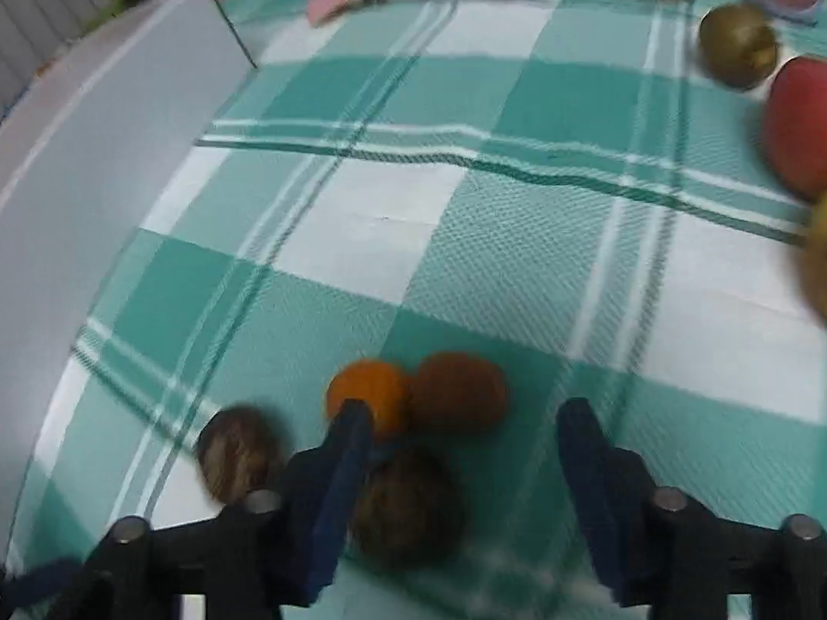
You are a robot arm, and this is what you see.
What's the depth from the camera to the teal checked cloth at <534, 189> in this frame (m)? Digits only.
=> 0.205
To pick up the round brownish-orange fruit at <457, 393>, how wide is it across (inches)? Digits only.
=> 1.2
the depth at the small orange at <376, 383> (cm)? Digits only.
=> 15.2
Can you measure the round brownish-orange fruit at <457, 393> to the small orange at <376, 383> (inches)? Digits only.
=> 1.1
